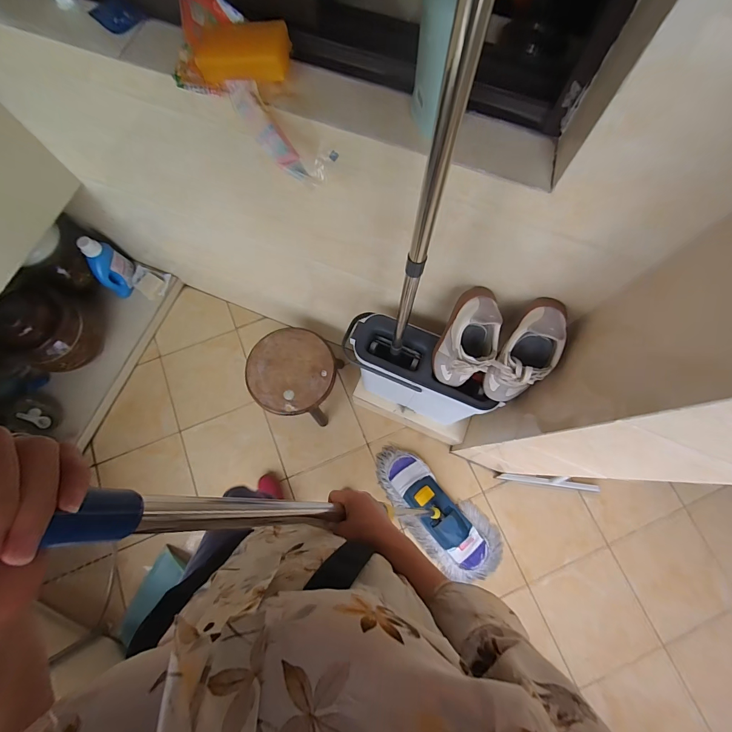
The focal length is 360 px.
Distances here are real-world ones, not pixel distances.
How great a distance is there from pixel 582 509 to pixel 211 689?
139.9cm

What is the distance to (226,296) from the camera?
1.440 m

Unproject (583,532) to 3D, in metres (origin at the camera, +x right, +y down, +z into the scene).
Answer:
(0.751, 0.577, 1.231)

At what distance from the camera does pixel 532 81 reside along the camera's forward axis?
45.3 centimetres

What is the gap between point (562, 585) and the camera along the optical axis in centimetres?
118.1

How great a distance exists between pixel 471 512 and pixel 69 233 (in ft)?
5.520

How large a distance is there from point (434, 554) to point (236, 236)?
3.843ft

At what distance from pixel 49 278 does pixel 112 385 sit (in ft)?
1.352

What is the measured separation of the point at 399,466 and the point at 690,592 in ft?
3.426

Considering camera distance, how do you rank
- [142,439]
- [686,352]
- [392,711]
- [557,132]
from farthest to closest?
[142,439], [686,352], [557,132], [392,711]

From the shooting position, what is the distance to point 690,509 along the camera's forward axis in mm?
1238

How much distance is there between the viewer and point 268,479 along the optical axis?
4.168 feet

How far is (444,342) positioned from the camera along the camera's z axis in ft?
2.307

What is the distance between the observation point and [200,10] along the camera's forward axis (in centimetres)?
43.1

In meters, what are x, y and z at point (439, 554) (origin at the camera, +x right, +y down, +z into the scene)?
(0.245, 0.629, 1.186)

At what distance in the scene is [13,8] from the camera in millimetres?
577

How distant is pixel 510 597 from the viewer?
45.90 inches

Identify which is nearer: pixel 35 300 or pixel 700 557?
pixel 35 300

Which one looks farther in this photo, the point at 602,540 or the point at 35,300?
the point at 602,540

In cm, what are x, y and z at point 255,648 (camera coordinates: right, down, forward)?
(-6.1, 15.5, 19.6)

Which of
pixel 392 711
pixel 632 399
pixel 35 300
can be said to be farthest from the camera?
pixel 35 300

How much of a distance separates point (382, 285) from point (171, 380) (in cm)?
98.6

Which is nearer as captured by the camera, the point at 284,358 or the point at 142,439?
the point at 284,358
